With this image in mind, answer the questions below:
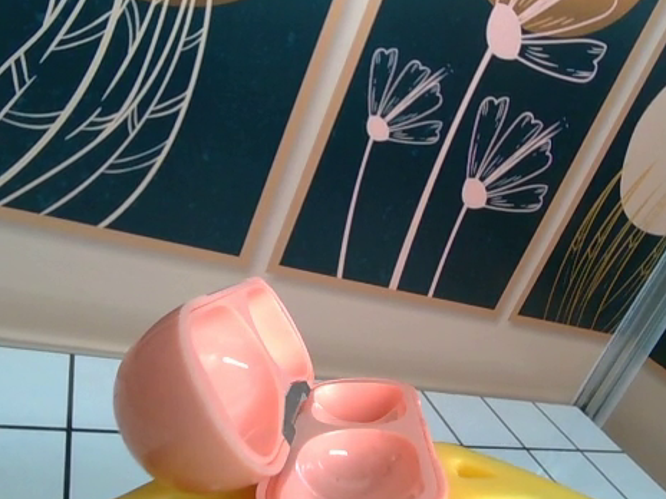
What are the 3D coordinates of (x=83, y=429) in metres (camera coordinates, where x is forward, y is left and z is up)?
(0.438, 0.192, -0.139)

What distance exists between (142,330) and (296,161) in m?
0.23

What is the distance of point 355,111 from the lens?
54.7 centimetres

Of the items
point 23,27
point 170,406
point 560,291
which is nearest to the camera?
point 170,406

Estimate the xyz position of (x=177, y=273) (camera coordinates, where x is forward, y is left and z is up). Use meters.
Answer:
(0.556, 0.151, -0.023)

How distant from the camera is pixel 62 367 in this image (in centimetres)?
49.2

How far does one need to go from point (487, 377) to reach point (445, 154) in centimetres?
34.8

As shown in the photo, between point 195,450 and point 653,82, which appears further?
point 653,82

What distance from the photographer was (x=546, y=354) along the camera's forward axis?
0.81m

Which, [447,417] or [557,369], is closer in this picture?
[447,417]

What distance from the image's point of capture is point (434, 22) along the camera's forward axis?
536 mm

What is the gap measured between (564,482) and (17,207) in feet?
2.05

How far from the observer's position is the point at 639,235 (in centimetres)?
77.0

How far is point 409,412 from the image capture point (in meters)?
0.08

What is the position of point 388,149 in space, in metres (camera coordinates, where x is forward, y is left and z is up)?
(0.578, -0.057, 0.101)

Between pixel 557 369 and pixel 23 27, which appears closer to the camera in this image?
pixel 23 27

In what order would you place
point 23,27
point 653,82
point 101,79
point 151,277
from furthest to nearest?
point 653,82 → point 151,277 → point 101,79 → point 23,27

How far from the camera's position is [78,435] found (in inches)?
16.96

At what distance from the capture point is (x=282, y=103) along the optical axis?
520mm

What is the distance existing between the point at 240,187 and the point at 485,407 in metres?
0.43

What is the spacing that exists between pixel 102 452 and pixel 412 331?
0.39 metres

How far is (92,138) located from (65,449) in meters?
0.25

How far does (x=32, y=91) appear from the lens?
1.473 feet
